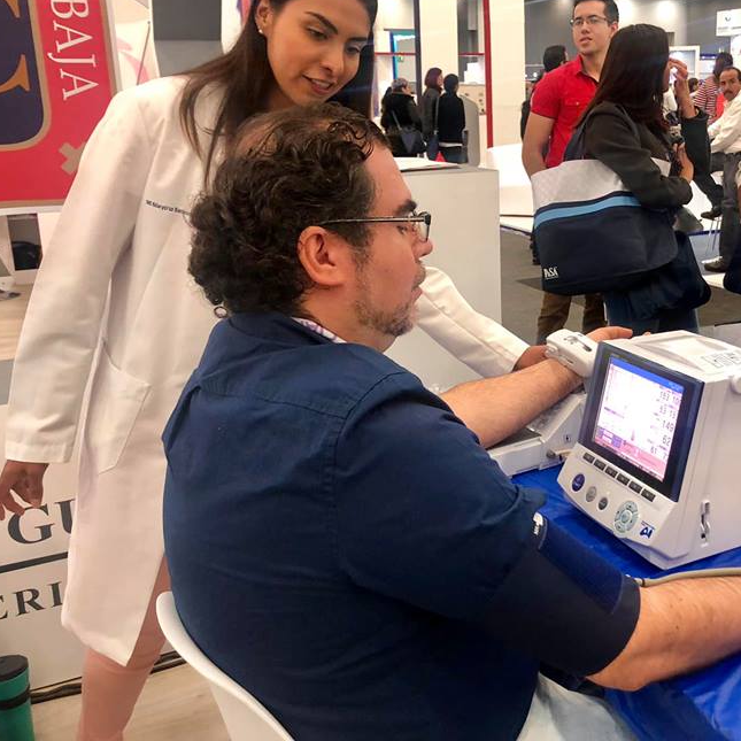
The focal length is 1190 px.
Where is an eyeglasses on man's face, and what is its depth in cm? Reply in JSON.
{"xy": [401, 223], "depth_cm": 138.1}
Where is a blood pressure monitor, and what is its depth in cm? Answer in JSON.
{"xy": [680, 446], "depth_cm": 153.3}
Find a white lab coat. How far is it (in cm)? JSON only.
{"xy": [139, 353], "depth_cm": 177.1}
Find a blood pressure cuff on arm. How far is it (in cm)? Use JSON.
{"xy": [564, 603], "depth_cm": 120.9}
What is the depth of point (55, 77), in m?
2.266
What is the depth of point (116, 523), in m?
1.829
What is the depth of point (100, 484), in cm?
182.6
